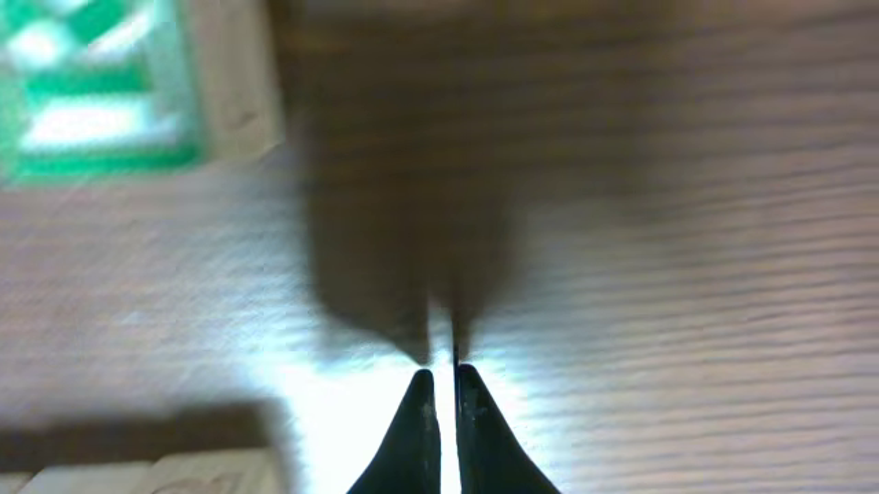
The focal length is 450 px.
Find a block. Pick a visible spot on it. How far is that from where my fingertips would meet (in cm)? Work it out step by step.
Where the fingertips would meet: pixel (434, 408), depth ≈ 9.5 cm
Block: pixel (236, 471), depth ≈ 10.7 cm
Ahead = object depth − fingertip depth = 10.7 − 9.5 = 1.2 cm
Right of the fingertips ≈ -4.8 cm
Down from the fingertips ≈ 2.0 cm
Distance = √(ahead² + right² + down²) = √(1.2² + (-4.8)² + 2.0²) = 5.3 cm
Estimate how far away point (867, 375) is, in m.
0.11
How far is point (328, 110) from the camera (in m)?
0.09
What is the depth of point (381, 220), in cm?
9.4
